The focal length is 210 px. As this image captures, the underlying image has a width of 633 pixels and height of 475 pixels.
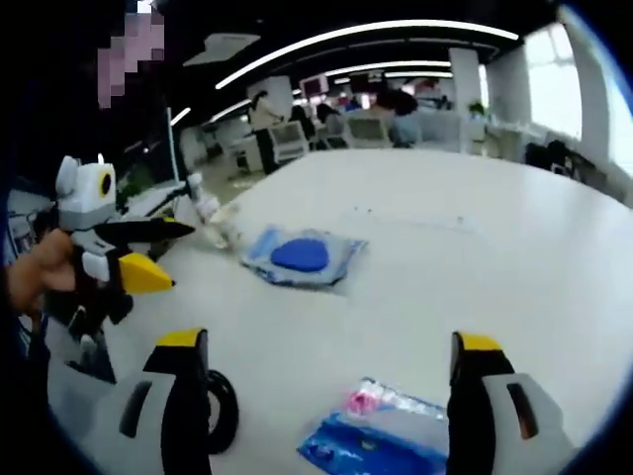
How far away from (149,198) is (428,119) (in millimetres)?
1986

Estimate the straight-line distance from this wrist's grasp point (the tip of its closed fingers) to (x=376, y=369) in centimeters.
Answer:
10.7

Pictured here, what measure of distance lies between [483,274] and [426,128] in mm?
1768

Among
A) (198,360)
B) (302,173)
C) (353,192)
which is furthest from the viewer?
(302,173)

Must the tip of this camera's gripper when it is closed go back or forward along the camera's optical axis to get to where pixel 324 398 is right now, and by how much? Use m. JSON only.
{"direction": "forward", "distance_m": 0.042}

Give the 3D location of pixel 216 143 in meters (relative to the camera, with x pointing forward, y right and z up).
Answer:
(4.537, -2.895, 2.558)

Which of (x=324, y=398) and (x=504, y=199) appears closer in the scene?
(x=324, y=398)

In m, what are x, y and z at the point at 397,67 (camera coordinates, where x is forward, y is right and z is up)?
(3.656, 1.756, 4.314)

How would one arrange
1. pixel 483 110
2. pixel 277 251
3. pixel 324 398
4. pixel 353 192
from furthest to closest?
pixel 483 110 > pixel 353 192 > pixel 277 251 > pixel 324 398

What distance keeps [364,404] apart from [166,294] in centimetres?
42.4

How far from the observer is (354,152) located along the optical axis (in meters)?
0.902

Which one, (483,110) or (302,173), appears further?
(483,110)

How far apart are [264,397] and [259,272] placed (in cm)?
20.8

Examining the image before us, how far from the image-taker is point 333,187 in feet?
1.939

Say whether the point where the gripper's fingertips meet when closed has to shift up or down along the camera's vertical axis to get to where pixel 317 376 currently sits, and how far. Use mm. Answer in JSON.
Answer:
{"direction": "down", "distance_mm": 90}

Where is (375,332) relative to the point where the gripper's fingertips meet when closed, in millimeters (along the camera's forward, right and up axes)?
(97, 46, -50)

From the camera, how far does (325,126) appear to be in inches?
104.80

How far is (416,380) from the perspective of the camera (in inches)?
6.46

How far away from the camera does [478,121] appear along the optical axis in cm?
206.7

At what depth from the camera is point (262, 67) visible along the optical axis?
3.770 m

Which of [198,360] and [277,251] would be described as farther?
[277,251]

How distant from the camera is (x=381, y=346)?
0.207 meters

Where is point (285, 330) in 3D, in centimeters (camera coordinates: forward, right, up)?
(24.8, -5.2, -11.3)

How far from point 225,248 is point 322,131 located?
274.2cm

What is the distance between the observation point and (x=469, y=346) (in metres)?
0.073

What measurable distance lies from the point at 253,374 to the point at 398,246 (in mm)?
287

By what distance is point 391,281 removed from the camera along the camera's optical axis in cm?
28.1
